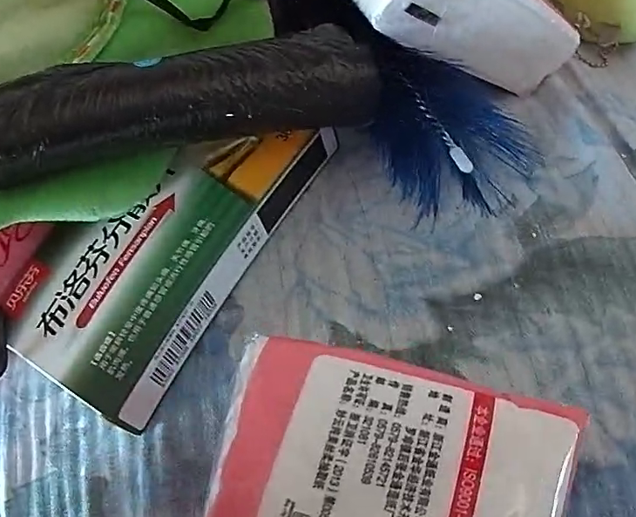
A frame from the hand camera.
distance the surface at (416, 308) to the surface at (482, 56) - 11.2 cm.
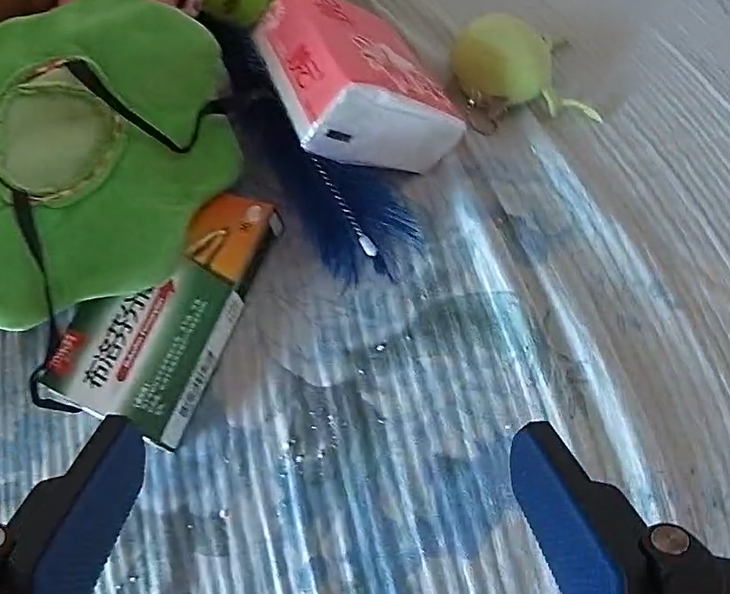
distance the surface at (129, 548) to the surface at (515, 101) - 34.1 cm.
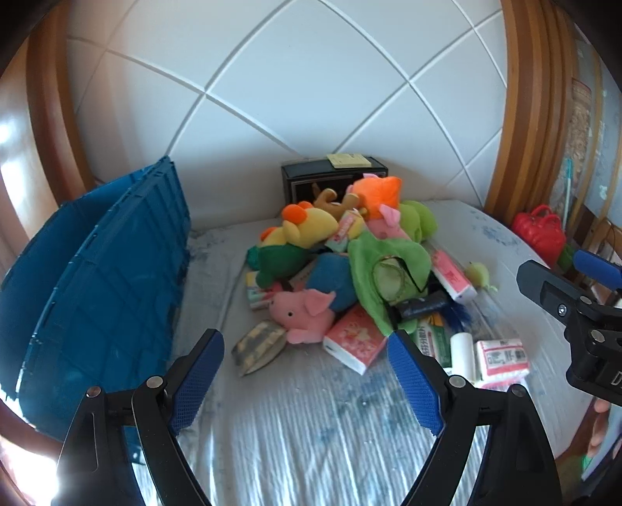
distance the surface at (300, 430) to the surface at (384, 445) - 13.9 cm.
